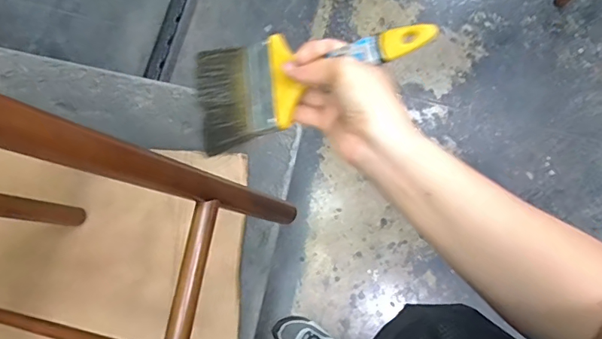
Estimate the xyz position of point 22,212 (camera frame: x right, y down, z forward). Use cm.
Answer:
(-48.7, 7.4, 80.0)

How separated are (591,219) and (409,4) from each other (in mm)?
916

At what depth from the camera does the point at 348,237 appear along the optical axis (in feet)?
4.57

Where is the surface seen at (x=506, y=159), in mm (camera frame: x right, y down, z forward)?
(656, -32, 1458)

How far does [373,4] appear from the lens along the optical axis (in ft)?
5.19

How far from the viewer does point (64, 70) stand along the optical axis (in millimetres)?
1050

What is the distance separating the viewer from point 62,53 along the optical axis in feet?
4.72

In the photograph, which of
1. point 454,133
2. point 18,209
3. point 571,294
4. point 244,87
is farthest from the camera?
point 454,133

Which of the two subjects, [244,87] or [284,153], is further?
[284,153]

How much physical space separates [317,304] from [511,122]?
0.85m

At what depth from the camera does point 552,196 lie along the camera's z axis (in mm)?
1443

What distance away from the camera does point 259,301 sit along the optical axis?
95.5cm

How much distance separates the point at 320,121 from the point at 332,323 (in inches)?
40.65

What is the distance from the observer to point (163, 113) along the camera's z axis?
1036mm

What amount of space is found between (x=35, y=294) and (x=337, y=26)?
1.17 m

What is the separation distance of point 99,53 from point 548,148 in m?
1.48

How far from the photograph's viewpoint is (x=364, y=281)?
1.36m

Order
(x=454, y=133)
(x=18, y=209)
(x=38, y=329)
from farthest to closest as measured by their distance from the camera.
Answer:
(x=454, y=133), (x=18, y=209), (x=38, y=329)

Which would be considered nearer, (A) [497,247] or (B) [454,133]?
(A) [497,247]

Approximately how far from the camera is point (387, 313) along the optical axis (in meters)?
1.33

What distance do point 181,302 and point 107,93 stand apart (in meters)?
0.67

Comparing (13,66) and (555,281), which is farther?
(13,66)

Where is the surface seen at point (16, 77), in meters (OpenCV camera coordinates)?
(-0.637, -0.206, 1.023)
